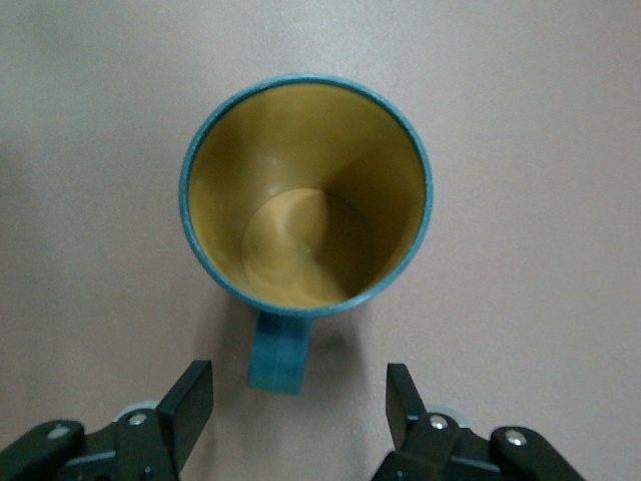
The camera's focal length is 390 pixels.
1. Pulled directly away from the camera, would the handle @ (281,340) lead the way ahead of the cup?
No.
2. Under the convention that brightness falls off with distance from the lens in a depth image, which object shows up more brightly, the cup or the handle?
The handle.
